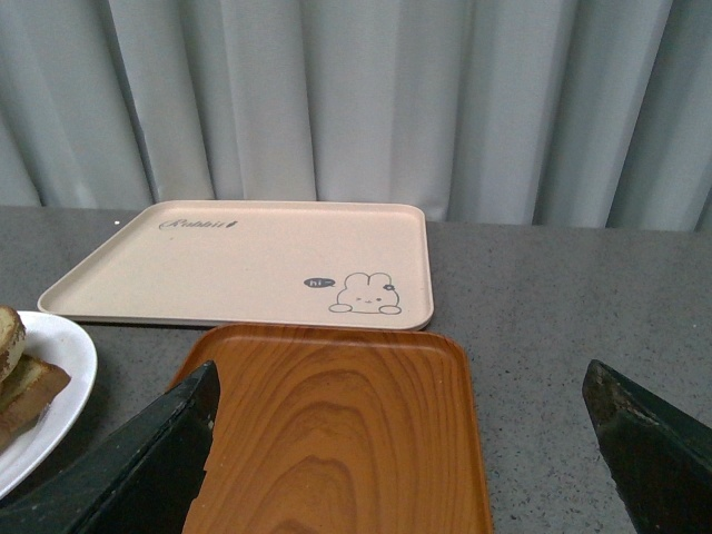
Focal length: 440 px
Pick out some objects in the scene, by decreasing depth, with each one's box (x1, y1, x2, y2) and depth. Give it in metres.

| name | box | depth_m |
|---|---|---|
| gray curtain | [0, 0, 712, 230] | 0.553 |
| beige rabbit tray | [38, 201, 433, 329] | 0.513 |
| white plate | [0, 312, 97, 498] | 0.350 |
| brown wooden tray | [174, 325, 492, 534] | 0.310 |
| bread slice | [0, 305, 26, 384] | 0.300 |
| bread slice | [0, 354, 70, 449] | 0.297 |

